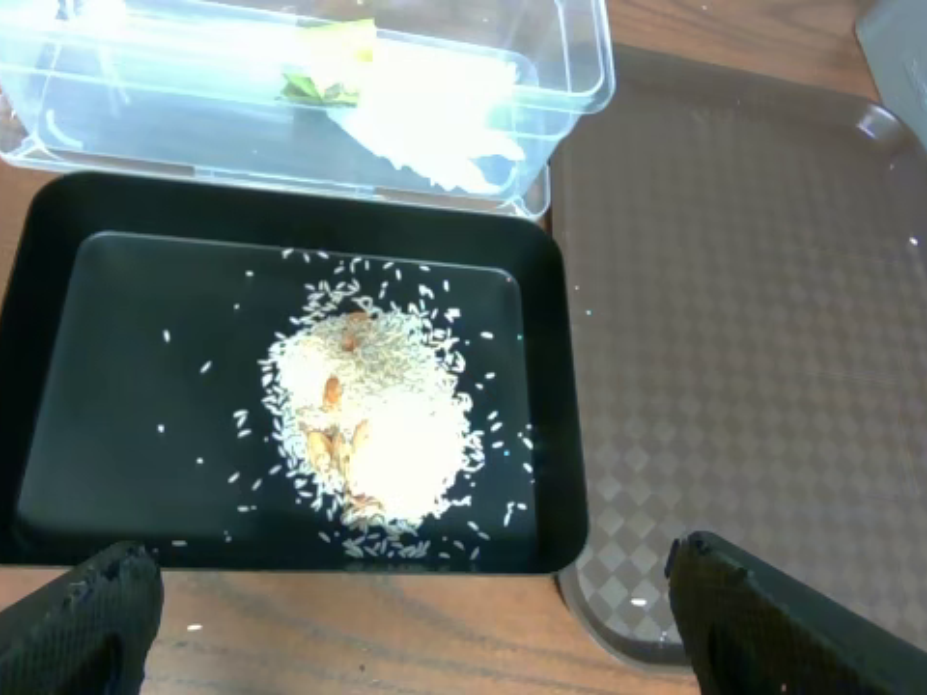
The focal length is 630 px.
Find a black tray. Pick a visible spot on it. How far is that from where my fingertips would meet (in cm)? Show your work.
Where the fingertips would meet: at (402, 570), depth ≈ 9.5 cm
Black tray: at (101, 416), depth ≈ 30.4 cm
Forward = object depth - fingertip depth = 30.4 - 9.5 = 20.9 cm
Right of the fingertips ≈ -14.8 cm
Down from the fingertips ≈ -0.1 cm
Distance = √(forward² + right² + down²) = √(20.9² + (-14.8)² + (-0.1)²) = 25.6 cm
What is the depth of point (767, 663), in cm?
6.6
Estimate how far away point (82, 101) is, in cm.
31.0
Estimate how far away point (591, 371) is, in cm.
36.1
